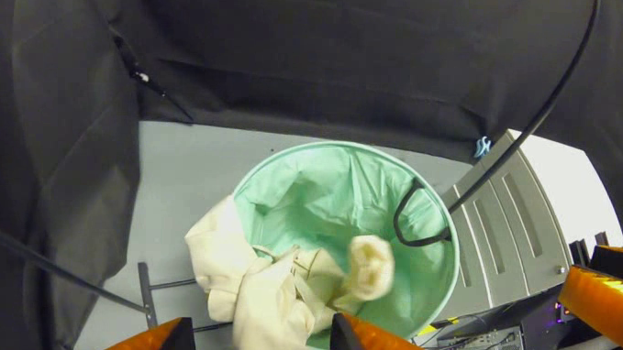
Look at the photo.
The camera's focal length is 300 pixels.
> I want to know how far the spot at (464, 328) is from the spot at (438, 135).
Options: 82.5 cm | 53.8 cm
82.5 cm
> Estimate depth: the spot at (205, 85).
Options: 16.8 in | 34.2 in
34.2 in
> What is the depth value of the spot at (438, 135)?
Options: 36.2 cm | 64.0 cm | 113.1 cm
113.1 cm
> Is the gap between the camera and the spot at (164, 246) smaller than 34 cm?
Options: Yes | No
No
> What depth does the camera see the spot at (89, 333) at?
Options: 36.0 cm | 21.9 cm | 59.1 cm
59.1 cm
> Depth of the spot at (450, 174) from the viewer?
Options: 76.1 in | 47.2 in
47.2 in
